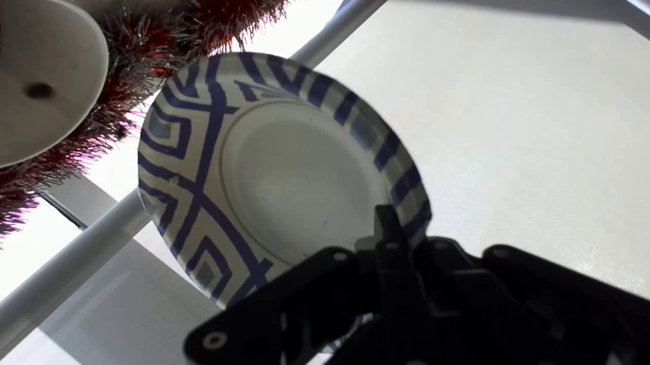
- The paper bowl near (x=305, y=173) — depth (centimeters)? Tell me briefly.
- Seen from the camera, the paper bowl near (x=305, y=173) lies at a depth of 19.8 cm.
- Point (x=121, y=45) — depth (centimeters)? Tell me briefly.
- Seen from the camera, point (x=121, y=45) lies at a depth of 34.0 cm.
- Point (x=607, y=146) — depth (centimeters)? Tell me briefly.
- Seen from the camera, point (x=607, y=146) lies at a depth of 64.9 cm.
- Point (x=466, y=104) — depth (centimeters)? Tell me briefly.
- Seen from the camera, point (x=466, y=104) lies at a depth of 67.0 cm.
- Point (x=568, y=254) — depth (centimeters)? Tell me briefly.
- Seen from the camera, point (x=568, y=254) lies at a depth of 55.5 cm.
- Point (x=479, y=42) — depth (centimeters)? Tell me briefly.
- Seen from the camera, point (x=479, y=42) lies at a depth of 74.8 cm.
